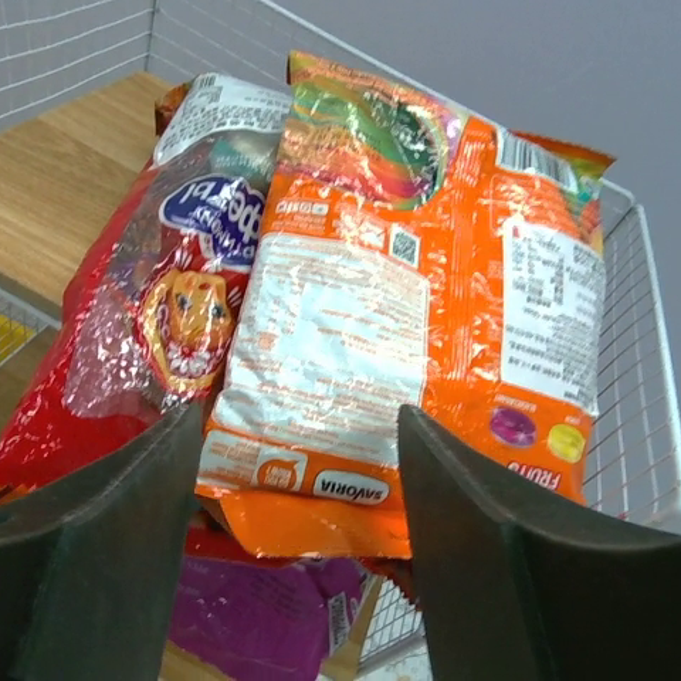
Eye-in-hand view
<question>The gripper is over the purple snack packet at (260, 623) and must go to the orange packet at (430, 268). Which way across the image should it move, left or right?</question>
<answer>right</answer>
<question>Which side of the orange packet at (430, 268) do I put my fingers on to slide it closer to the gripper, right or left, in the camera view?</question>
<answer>right</answer>
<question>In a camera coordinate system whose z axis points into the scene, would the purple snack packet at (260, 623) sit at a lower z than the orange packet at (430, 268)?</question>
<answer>no</answer>
